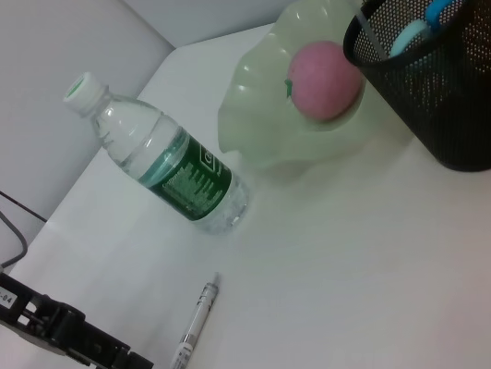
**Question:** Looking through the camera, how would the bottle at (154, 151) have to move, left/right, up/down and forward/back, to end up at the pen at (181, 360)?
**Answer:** 25 millimetres right, 155 millimetres down, 32 millimetres back

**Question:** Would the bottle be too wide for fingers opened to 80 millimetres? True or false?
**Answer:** false

